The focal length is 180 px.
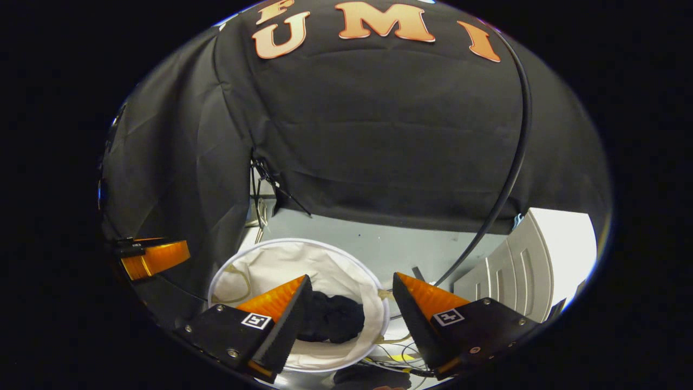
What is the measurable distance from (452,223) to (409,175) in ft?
1.469

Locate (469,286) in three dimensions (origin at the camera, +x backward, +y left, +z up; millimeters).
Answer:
(-428, -437, -357)

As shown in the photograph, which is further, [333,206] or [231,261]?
[333,206]

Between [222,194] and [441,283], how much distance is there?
122.8 centimetres

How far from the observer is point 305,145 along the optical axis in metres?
0.781

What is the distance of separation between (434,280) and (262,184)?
45.92 inches

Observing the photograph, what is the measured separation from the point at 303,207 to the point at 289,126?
0.557m

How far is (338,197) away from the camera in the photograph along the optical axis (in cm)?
96.3

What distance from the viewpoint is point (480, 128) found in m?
0.487

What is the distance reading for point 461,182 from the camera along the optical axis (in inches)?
27.27

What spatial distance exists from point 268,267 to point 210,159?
2.330 feet

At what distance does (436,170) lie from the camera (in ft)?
2.274

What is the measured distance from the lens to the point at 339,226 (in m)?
1.010

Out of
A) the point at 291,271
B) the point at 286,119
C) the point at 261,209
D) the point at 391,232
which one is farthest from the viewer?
the point at 261,209

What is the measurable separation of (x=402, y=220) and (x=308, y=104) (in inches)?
32.64

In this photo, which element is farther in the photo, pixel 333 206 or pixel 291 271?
pixel 333 206

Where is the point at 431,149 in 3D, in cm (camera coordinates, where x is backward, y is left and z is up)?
(-63.2, -34.8, 23.3)

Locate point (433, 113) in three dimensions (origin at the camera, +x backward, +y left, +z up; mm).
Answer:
(-522, -326, 369)

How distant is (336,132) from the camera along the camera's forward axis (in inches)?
27.38

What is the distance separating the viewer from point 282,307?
0.287 ft

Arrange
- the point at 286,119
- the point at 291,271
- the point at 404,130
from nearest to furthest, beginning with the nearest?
1. the point at 291,271
2. the point at 404,130
3. the point at 286,119

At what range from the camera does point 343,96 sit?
57.0 cm

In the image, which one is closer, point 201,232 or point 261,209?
point 201,232
